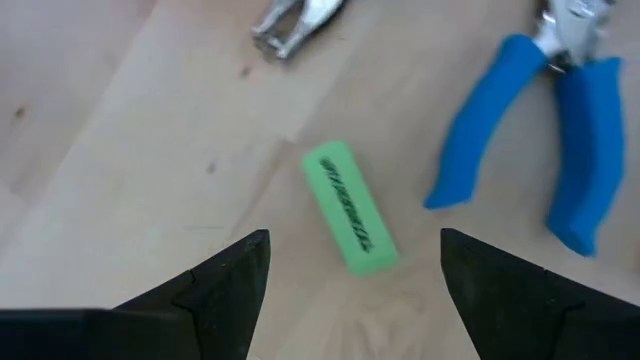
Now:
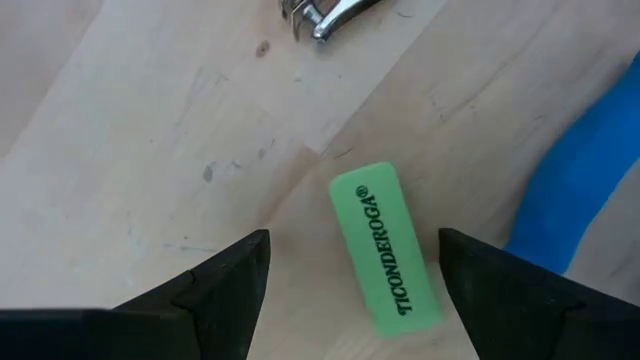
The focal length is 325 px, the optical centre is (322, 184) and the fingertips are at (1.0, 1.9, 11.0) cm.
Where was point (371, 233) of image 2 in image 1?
[334, 190]
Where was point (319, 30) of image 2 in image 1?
[282, 53]
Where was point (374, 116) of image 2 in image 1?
[329, 111]
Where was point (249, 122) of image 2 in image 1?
[238, 126]
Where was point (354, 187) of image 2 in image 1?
[318, 158]
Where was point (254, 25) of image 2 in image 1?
[238, 56]
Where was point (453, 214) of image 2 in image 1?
[396, 174]
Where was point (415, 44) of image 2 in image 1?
[352, 58]
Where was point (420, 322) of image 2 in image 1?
[380, 255]
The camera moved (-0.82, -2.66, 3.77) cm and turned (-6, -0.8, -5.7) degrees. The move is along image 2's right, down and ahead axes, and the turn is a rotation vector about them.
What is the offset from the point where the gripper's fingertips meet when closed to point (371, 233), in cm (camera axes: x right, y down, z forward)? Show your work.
Same point in image 1: (334, 190)
Lens distortion: small
Corrected for the turn = (334, 190) rotated by (6, 0.8, 5.7) degrees = (340, 157)
Parallax in y = 157 - 233 = -76 px
Pixels from centre = 157 - 184 = -27 px
Depth = (focal length × move down - pixels from centre × move ahead) / parallax = (325 × (-2.66) - (-27) × 3.77) / (-76) = (-864.5 - (-101.79)) / (-76) = -762.71 / (-76) = 10.0 cm
Right of the camera = (x - centre x) × depth / focal length = (371 - 322) × 10.0 / 325 = 1.5 cm
Down from the camera = (y - centre y) × depth / focal length = (233 - 184) × 10.0 / 325 = 1.5 cm
From the fingertips = (right, down, depth) - fingertips = (1.5, 1.5, 10.0) - (1.0, 1.9, 11.0) = (0.5, -0.4, -1.0) cm
Between the fingers? yes
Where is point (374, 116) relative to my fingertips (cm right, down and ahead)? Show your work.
Same point in image 1: (329, 111)
Lens distortion: small
Corrected for the turn = (329, 111) rotated by (6, 0.8, 5.7) degrees = (343, 76)
Parallax in y = 76 - 116 = -40 px
Pixels from centre = 76 - 184 = -108 px
Depth = (focal length × move down - pixels from centre × move ahead) / parallax = (325 × (-2.66) - (-108) × 3.77) / (-40) = (-864.5 - (-407.16)) / (-40) = -457.34 / (-40) = 11.4 cm
Right of the camera = (x - centre x) × depth / focal length = (374 - 322) × 11.4 / 325 = 1.8 cm
Down from the camera = (y - centre y) × depth / focal length = (116 - 184) × 11.4 / 325 = -2.4 cm
From the fingertips = (right, down, depth) - fingertips = (1.8, -2.4, 11.4) - (1.0, 1.9, 11.0) = (0.8, -4.3, 0.4) cm
Between the fingers? no
